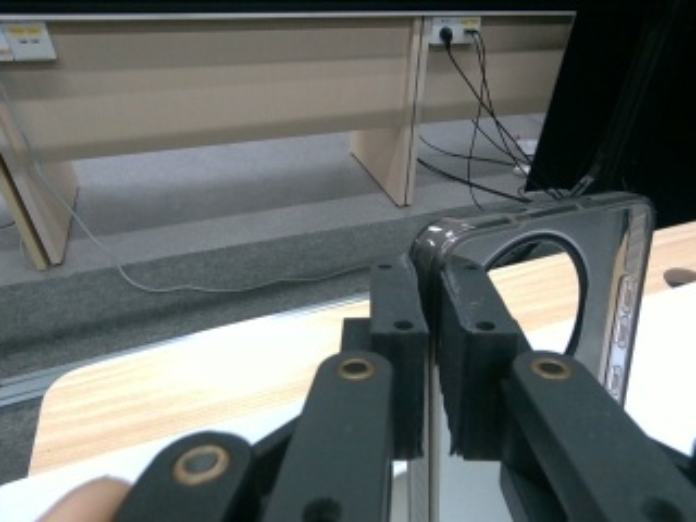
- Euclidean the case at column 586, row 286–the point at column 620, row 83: 4.6 feet
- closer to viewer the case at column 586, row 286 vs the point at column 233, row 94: the case at column 586, row 286
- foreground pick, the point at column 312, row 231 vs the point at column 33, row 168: the point at column 33, row 168
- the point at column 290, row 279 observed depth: 4.9 feet
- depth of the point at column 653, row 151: 4.1 feet
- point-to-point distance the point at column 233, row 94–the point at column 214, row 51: 0.4 feet
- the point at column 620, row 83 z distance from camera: 4.2 feet
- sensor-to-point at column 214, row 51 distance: 4.4 feet
